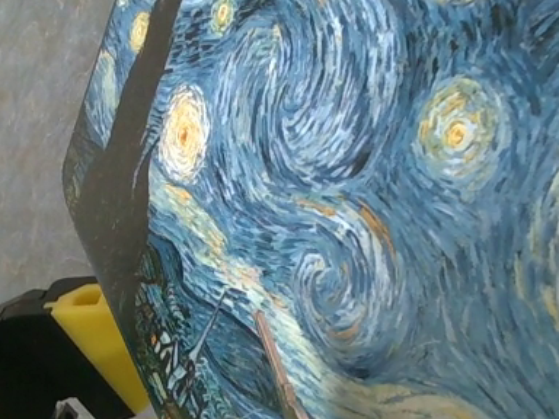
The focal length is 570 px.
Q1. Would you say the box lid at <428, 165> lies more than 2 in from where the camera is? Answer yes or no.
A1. yes

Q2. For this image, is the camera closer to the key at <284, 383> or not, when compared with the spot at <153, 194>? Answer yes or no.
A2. yes

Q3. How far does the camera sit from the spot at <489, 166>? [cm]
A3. Looking through the camera, the spot at <489, 166> is about 7.6 cm away.

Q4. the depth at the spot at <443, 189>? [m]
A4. Looking through the camera, the spot at <443, 189> is about 0.082 m away.

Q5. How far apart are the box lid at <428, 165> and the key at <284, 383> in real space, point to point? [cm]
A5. In the real scene, the box lid at <428, 165> and the key at <284, 383> are separated by 5.0 cm, point to point.

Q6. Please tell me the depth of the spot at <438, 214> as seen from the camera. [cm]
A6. The distance from the camera to the spot at <438, 214> is 8.2 cm.

